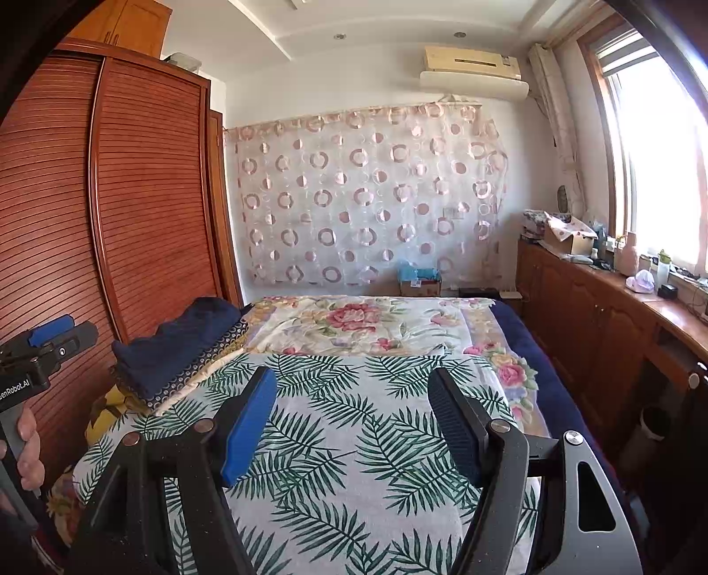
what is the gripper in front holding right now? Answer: it isn't holding anything, its jaws are open and empty.
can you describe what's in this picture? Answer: a bedroom with a bed covered in patterned bedding, a reddish-brown wooden wardrobe on the left, a cluttered wooden counter by a bright window on the right, and black gripper jaws in the foreground.
Pixel (513,204) — depth? Answer in millimetres. Answer: 1817 mm from the camera.
From the camera's point of view, is the curtain located at (363,194) more than 1000 mm away? Answer: yes
What is the depth value of the white sheet located at (336,442)? Answer in millimetres. Answer: Close to 323 mm.
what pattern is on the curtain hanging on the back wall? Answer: brownish-pink circles and rings
